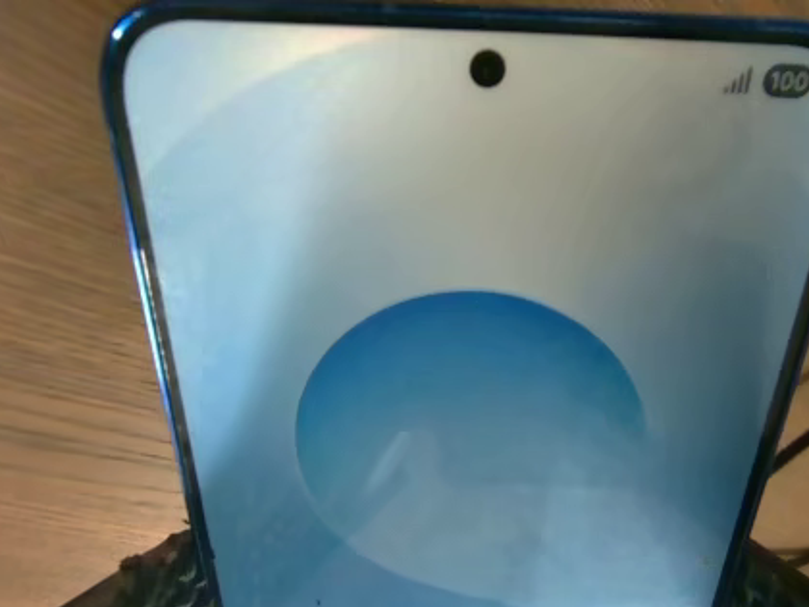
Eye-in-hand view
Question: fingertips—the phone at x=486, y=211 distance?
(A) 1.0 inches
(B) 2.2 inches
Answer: (B)

